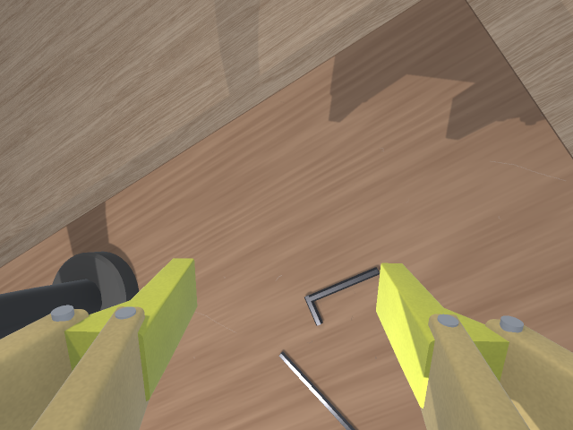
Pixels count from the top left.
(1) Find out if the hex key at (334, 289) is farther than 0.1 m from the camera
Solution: Yes
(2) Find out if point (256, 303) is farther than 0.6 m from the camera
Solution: No
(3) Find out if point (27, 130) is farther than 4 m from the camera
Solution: No
